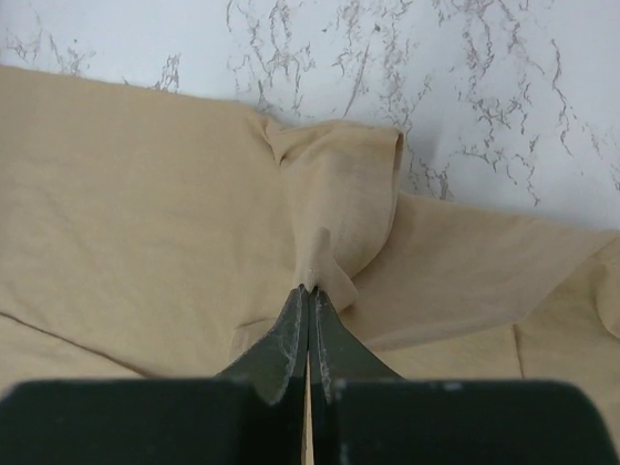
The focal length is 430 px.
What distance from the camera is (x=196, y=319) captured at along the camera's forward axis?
12.14 inches

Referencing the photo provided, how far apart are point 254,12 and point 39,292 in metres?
0.286

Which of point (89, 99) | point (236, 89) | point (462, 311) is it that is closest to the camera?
point (462, 311)

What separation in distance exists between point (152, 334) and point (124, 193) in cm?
11.4

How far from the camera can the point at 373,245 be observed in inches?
9.94

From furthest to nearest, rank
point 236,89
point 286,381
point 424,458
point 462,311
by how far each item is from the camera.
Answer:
point 236,89 > point 462,311 > point 286,381 > point 424,458

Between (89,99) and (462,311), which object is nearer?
(462,311)

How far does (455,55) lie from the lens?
0.270 metres

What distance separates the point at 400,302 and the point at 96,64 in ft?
1.051

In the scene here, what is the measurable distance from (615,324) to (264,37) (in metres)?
0.288

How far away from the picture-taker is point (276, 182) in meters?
0.301

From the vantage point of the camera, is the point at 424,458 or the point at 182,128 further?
the point at 182,128

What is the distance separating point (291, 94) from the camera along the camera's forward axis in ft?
1.001

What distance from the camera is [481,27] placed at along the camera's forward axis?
267mm

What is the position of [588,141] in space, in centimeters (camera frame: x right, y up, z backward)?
(15.6, 5.1, -24.0)

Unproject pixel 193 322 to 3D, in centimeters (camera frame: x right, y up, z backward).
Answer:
(-8.3, -6.5, -30.9)

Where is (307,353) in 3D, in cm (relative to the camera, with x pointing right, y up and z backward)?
(-0.1, -2.6, -9.3)

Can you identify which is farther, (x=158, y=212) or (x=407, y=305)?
(x=158, y=212)

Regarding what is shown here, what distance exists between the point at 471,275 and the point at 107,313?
0.879ft

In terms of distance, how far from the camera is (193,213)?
320mm

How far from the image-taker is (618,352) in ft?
0.730

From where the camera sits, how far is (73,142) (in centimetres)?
36.8

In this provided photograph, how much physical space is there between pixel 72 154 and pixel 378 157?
0.264 metres
